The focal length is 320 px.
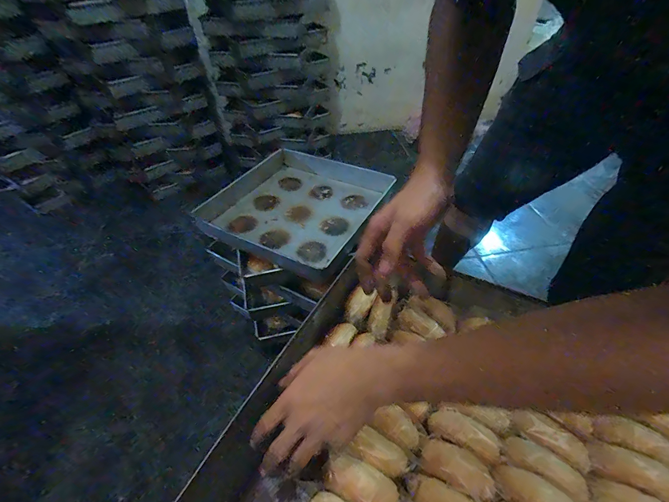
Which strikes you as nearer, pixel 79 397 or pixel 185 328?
pixel 79 397

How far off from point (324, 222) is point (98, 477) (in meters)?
0.76

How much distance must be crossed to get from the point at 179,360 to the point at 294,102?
117.9 centimetres

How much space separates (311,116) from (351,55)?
502 mm

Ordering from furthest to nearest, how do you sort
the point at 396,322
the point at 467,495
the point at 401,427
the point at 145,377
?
the point at 145,377 > the point at 396,322 > the point at 401,427 > the point at 467,495

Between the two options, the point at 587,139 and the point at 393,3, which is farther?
the point at 393,3

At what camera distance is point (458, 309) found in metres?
0.49

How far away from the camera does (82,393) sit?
68.9cm

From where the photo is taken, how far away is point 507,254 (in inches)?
18.96

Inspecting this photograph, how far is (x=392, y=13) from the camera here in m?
1.76

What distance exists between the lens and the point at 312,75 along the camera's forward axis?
1.46 m

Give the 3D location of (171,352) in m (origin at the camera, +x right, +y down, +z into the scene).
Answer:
(-0.422, 0.264, 0.822)

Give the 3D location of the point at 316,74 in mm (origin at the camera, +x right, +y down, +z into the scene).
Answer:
(-85, -829, 1490)

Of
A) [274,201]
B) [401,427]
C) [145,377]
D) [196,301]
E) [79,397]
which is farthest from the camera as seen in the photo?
[274,201]

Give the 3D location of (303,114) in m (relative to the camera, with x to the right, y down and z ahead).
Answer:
(-0.150, -0.651, 1.515)

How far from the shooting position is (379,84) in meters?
1.89

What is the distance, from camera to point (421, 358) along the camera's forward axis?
46.5 cm

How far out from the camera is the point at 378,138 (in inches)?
78.09

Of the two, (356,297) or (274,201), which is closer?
(356,297)

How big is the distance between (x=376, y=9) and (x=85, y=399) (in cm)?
205.5

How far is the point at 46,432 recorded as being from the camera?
655mm

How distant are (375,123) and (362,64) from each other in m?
0.33

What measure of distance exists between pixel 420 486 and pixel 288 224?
0.66 meters
